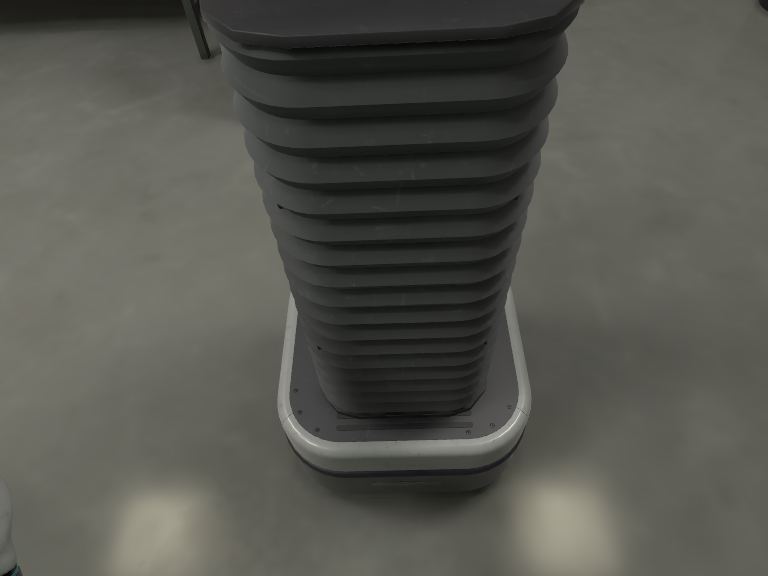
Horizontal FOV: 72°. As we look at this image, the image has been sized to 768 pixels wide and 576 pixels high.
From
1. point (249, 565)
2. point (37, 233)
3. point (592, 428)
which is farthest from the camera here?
point (37, 233)

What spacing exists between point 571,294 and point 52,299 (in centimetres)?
141.8

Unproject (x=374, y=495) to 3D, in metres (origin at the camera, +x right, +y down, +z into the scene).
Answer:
(-0.020, 0.438, 1.121)

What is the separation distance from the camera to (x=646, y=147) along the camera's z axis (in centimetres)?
175.3

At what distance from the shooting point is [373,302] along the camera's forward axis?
2.186 feet

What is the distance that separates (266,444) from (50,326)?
2.323ft

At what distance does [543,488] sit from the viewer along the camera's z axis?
1.115m

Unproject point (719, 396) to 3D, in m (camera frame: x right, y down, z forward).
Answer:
(0.772, 0.250, 1.222)

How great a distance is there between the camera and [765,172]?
1.659 m

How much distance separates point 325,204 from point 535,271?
1045 millimetres

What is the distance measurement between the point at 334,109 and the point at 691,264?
1347 mm

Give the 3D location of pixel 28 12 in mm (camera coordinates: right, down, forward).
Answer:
(-1684, -1305, 2515)

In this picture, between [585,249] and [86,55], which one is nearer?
[585,249]

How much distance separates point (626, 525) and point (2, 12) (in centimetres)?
326.0

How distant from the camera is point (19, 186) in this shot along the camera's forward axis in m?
1.764

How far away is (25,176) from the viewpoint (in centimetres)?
179.3

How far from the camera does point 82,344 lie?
1.378m

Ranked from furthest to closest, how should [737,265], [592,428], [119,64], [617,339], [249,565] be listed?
[119,64]
[737,265]
[617,339]
[592,428]
[249,565]

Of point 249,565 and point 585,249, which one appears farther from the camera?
point 585,249

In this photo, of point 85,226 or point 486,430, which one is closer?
point 486,430

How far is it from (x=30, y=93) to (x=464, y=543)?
2266mm

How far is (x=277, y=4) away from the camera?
41.2 centimetres

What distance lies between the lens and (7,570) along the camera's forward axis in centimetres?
36.1
